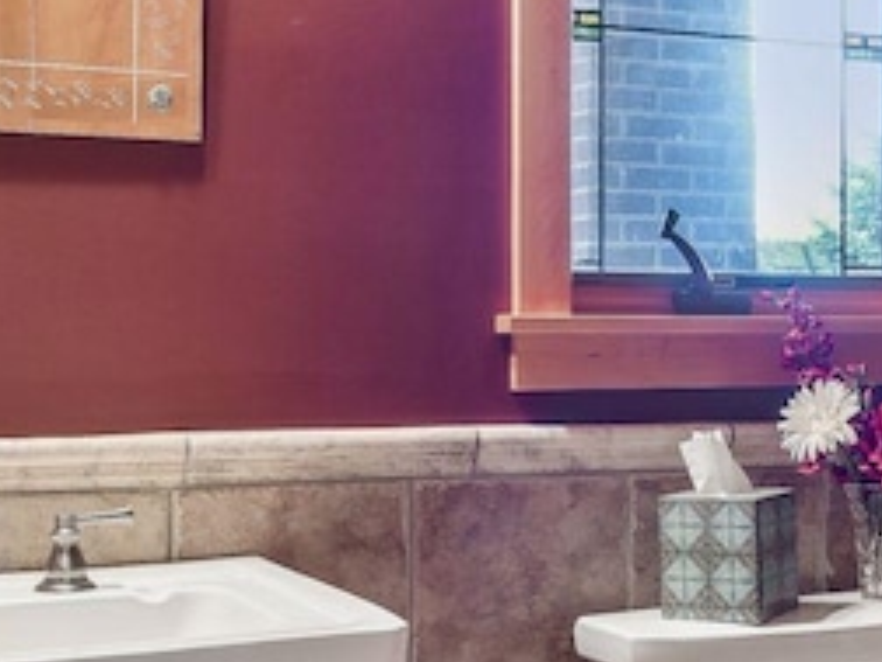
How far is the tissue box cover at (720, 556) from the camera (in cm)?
203.5
